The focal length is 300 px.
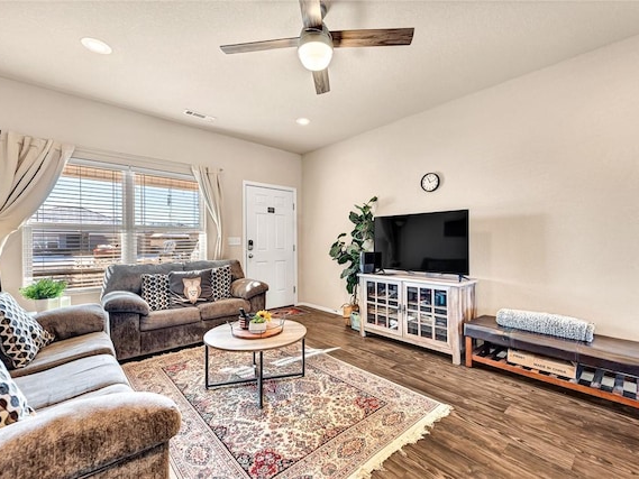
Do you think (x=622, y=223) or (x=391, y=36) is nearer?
(x=391, y=36)

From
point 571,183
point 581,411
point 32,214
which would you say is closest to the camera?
point 581,411

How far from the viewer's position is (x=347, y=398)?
219cm

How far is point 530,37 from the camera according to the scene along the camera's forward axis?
7.54ft

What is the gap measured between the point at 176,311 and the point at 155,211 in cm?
151

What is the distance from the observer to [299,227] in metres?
5.44

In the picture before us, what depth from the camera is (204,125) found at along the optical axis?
4.08m

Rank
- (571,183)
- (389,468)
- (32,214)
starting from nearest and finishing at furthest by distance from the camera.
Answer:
1. (389,468)
2. (571,183)
3. (32,214)

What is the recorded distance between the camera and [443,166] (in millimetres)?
3445

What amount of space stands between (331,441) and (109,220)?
3461 mm

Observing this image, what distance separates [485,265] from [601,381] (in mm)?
1258

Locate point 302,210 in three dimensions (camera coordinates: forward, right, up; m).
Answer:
(5.46, -0.30, 0.54)

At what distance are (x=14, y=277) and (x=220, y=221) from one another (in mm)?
2171

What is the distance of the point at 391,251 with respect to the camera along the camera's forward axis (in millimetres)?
3608

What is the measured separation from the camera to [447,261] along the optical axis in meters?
3.06

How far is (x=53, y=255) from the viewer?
325 centimetres

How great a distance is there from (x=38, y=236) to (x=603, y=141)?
5389 mm

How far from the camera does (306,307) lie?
5.13m

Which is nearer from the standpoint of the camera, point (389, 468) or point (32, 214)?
point (389, 468)

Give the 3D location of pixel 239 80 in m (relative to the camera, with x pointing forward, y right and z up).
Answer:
(2.92, -0.78, 1.56)

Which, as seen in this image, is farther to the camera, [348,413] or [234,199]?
[234,199]

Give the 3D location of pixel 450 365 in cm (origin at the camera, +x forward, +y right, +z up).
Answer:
(279, 125, -119)

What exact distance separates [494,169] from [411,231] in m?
1.04
